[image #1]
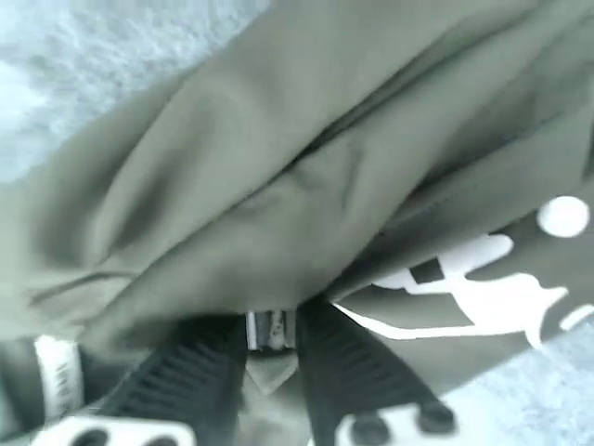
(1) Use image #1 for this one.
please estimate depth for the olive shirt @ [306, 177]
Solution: 14.2cm
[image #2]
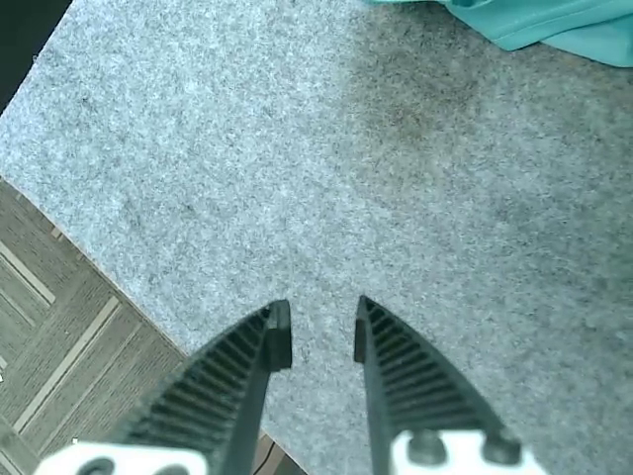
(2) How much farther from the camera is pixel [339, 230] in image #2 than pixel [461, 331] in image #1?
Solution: 10.5cm
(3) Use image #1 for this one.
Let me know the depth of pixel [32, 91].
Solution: 10.8cm
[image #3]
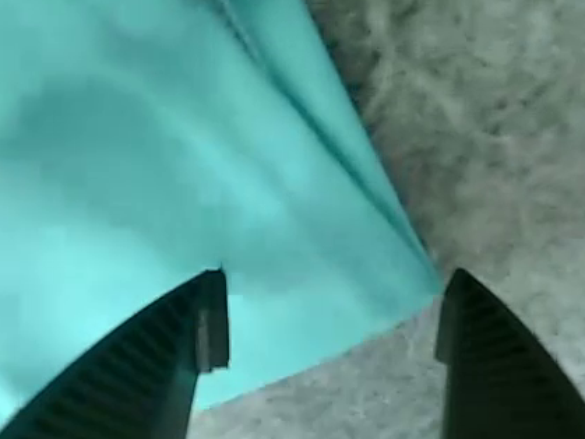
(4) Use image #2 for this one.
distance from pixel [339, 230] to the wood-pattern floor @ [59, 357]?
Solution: 104.4cm
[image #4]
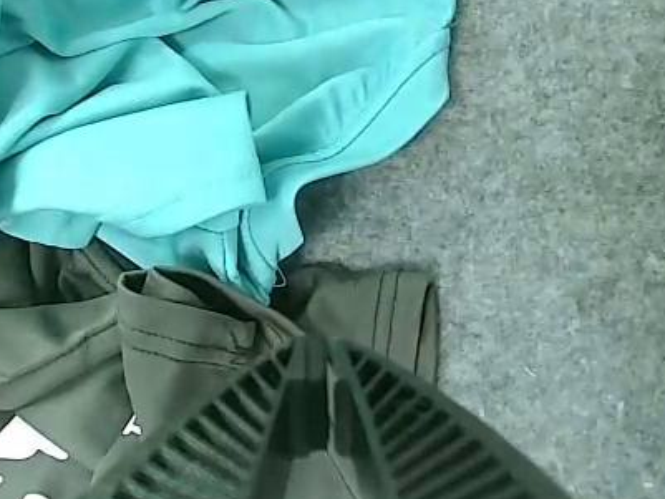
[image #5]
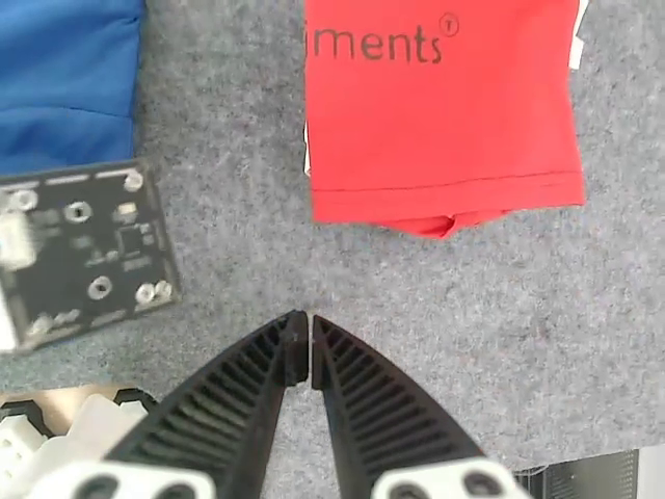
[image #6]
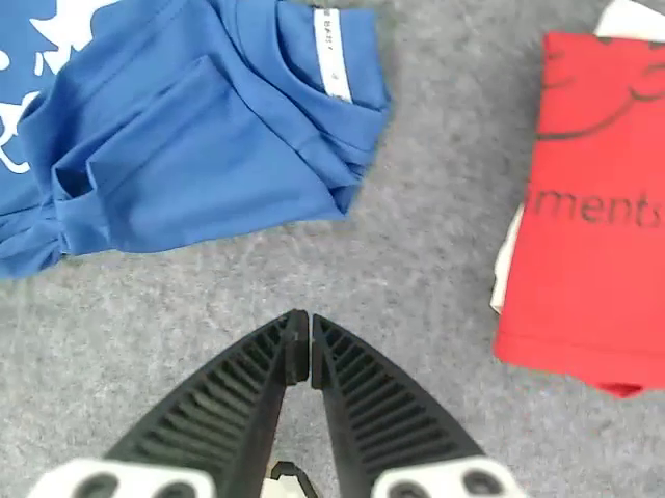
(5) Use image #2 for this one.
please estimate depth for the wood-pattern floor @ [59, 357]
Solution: 106.3cm
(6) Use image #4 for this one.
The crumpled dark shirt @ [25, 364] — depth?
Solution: 27.3cm
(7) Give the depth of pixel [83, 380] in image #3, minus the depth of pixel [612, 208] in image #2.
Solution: -14.4cm
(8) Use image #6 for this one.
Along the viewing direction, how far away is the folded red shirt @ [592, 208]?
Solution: 22.4cm
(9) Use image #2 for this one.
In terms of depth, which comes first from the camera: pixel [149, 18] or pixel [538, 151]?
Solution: Pixel [538, 151]
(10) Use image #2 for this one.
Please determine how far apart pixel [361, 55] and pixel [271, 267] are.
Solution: 14.1cm
